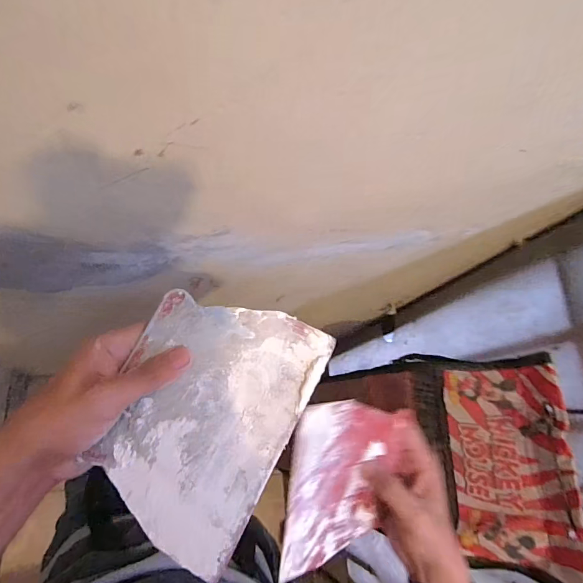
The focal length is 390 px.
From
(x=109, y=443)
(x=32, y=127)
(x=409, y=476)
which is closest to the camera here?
(x=109, y=443)

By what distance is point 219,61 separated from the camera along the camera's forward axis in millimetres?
268

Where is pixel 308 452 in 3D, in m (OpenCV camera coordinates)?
(0.013, 0.139, 0.329)

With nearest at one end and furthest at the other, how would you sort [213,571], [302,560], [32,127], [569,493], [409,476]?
[213,571] → [32,127] → [302,560] → [409,476] → [569,493]

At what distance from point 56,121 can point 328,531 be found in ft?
1.373

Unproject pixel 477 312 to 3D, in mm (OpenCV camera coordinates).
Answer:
(268, 36, 610)

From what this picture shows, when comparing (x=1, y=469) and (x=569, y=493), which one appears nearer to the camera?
(x=1, y=469)

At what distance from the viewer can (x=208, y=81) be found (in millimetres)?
276

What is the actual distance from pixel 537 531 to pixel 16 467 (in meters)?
0.541

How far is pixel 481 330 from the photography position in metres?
0.603

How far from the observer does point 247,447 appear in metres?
0.253

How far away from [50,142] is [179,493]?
28.0 centimetres

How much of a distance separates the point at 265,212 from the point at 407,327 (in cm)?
45.6

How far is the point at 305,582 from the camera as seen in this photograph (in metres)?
1.073

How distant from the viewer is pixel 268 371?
0.273 meters

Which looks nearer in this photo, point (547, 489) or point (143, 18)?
point (143, 18)

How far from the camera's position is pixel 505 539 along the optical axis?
0.468 metres

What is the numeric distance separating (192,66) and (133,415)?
9.38 inches

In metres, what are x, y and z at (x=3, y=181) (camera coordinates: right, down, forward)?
(-0.257, -0.096, 0.335)

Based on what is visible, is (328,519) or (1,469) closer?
(1,469)

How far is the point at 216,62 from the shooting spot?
0.268m

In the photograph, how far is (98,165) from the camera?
33.3cm

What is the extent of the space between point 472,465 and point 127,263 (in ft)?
1.707
